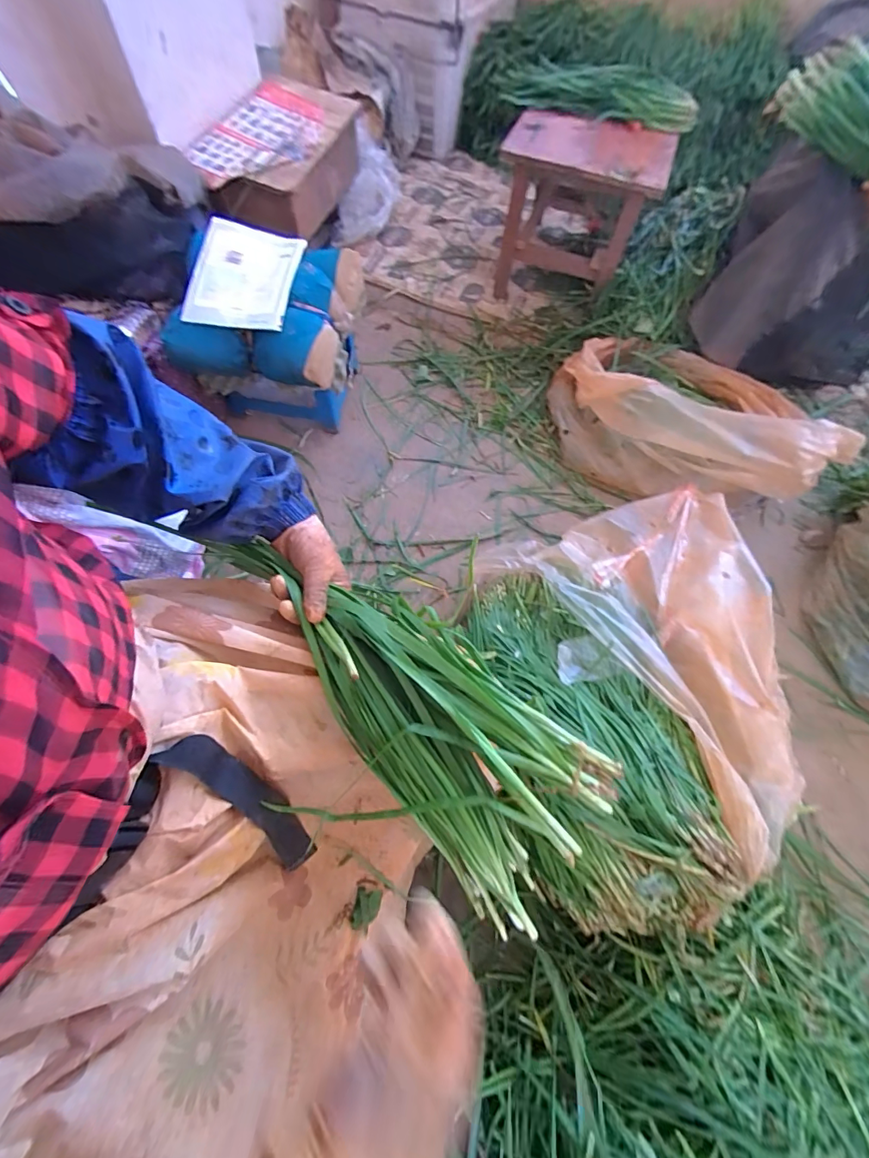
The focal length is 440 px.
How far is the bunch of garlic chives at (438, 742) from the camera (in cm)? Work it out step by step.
Endpoints: (242, 545), (537, 938)
Real size ≈ 44.4 cm
Size in pixels = √((537 − 242)² + (938 − 545)²) = 491 px
Depth = focal length × real size / size in pixels = 440 × 44.4 / 491 = 39.8 cm
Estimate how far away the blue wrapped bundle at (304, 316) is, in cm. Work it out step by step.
Endpoints: (168, 318), (354, 318)
Real size ≈ 40.1 cm
Size in pixels = 354 − 168 = 186 px
Depth = focal length × real size / size in pixels = 440 × 40.1 / 186 = 94.9 cm
